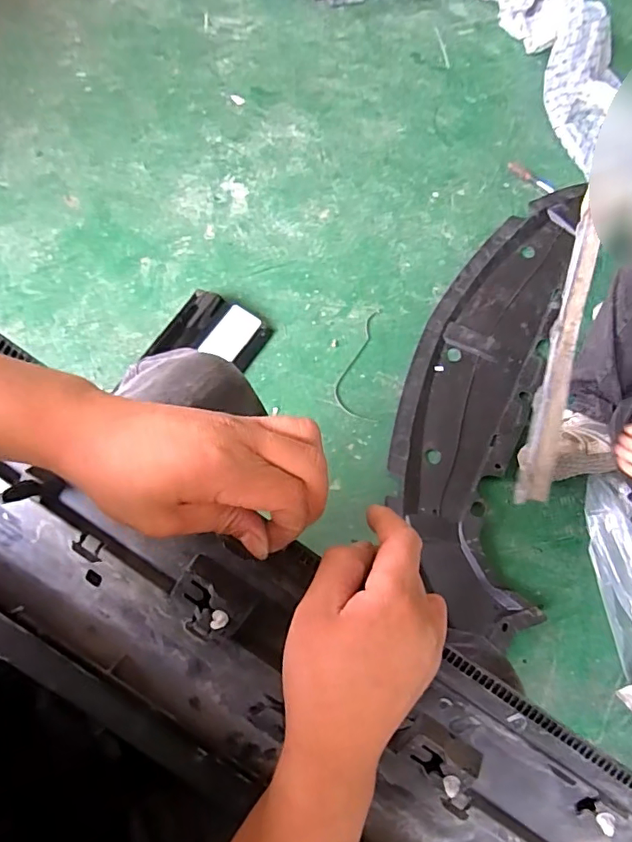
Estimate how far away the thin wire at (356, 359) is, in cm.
120.0
